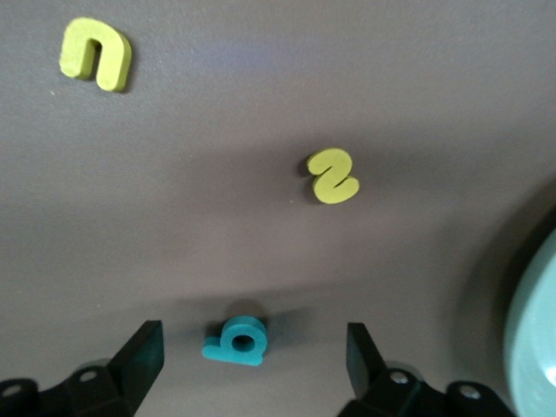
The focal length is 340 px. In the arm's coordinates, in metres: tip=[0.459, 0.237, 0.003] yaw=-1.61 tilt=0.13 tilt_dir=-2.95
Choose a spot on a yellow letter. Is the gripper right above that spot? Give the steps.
Yellow letter: at (85, 32)
Spot straight below the gripper: (258, 325)
Offset right in the image ≈ -0.063 m
Offset up in the image ≈ 0.134 m
Image right, in the arm's axes = (cos(yaw), sin(yaw)) = (cos(-1.61), sin(-1.61)) = (-0.039, -0.999)
Image up, in the arm's axes = (-sin(yaw), cos(yaw)) = (0.999, -0.039)
Move = offset right × image right + offset up × image up = -0.063 × (-0.039, -0.999) + 0.134 × (0.999, -0.039) = (0.136, 0.058) m
Goal = tip + move = (0.459, 0.237) + (0.136, 0.058) = (0.595, 0.295) m
Distance to move = √(0.136² + 0.058²) = 0.148 m
Lined up (within 0.02 m)? 0.148 ≥ 0.02, so no
